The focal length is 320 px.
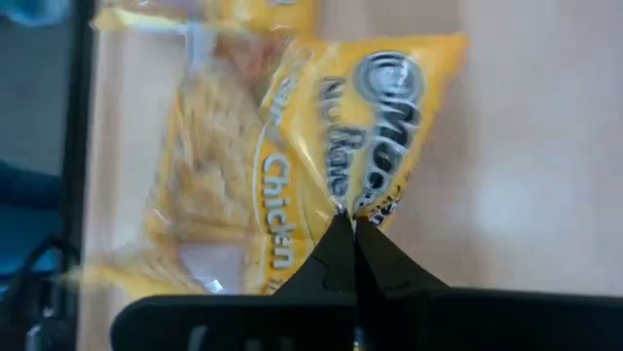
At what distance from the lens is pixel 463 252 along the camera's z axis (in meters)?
0.152

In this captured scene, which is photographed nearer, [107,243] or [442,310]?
[442,310]

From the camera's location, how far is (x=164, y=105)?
0.646 feet

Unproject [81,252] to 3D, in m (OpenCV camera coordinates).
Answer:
(-0.151, 0.047, 0.199)

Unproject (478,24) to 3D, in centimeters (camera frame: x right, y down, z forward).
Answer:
(8.4, -8.0, 16.1)

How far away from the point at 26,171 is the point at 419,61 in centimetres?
25.8

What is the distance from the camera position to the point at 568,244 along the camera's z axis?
14.3 centimetres

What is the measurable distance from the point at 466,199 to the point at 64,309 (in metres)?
0.244

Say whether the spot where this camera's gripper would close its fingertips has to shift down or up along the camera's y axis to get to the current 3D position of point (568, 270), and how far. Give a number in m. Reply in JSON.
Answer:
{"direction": "down", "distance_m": 0.023}

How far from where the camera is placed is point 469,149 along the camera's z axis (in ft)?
0.512

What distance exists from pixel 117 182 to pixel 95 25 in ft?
0.372

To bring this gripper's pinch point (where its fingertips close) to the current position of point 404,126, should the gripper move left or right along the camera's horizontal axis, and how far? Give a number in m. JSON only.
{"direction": "right", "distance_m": 0.020}

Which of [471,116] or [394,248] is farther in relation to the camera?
[471,116]

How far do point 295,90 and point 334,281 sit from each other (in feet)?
0.273

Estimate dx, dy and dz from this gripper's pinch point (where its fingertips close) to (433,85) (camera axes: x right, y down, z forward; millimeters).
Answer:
(32, -53, 5)

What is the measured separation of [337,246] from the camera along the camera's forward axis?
0.081m

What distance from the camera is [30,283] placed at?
0.612ft

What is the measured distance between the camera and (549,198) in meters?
0.146

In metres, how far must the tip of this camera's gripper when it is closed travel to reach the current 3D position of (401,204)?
0.061

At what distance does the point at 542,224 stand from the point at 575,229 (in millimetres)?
14

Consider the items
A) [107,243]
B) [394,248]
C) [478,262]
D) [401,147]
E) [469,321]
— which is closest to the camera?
[469,321]

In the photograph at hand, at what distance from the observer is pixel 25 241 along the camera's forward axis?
195mm

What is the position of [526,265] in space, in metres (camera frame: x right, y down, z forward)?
(0.098, 0.040, 0.146)

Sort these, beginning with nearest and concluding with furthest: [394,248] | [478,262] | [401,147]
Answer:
[394,248]
[401,147]
[478,262]

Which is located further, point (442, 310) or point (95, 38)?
point (95, 38)

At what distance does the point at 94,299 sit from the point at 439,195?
0.214 meters

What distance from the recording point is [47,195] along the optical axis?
20.6cm
